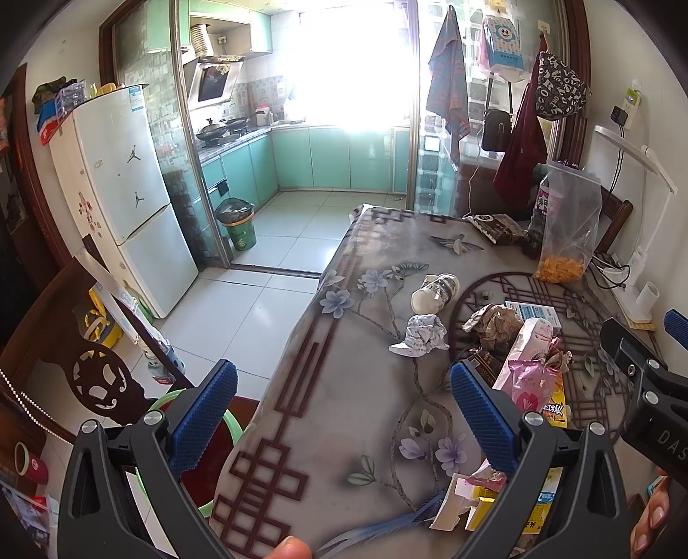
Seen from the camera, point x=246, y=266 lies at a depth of 181.0 cm.
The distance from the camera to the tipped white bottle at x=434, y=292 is 40.9 cm.
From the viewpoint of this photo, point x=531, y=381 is 23.1 cm away.
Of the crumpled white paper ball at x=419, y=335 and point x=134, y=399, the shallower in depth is the crumpled white paper ball at x=419, y=335.
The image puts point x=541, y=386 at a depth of 22.8 cm.
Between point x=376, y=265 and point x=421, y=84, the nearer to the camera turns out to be point x=376, y=265.
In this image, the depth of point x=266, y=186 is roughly 253.9 cm.
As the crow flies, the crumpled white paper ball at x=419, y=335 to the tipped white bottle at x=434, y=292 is 9.9 cm.
